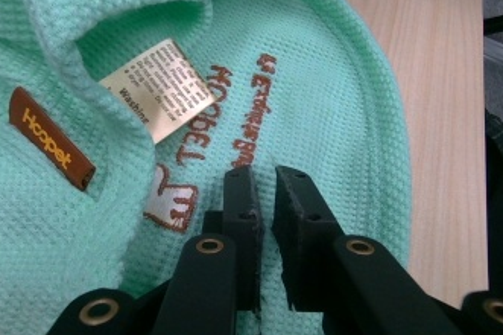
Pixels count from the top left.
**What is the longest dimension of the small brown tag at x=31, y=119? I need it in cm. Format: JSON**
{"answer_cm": 3.0}

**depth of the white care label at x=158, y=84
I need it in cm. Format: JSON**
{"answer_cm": 9.5}

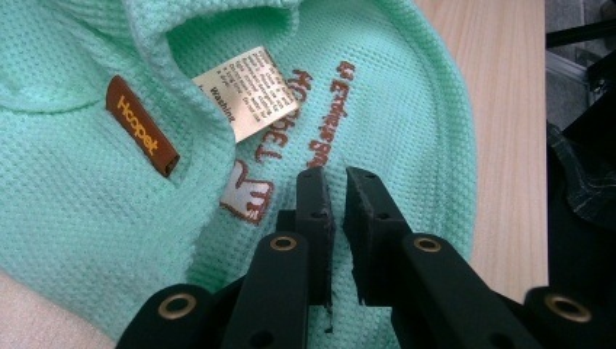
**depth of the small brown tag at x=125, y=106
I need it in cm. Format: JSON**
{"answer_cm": 8.9}

